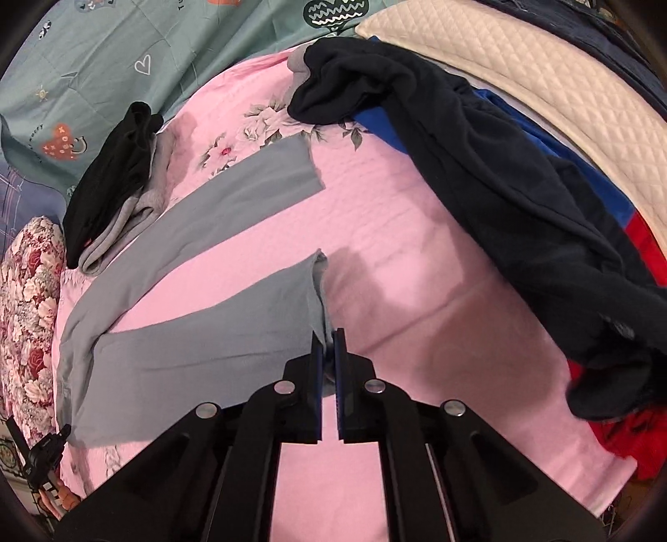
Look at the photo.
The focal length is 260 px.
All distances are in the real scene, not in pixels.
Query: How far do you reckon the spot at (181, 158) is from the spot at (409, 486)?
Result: ~47.3 cm
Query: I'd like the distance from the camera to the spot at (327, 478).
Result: ~13.0 cm
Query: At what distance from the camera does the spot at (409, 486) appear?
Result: ~3.9 cm
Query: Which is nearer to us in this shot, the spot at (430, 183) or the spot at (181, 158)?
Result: the spot at (430, 183)
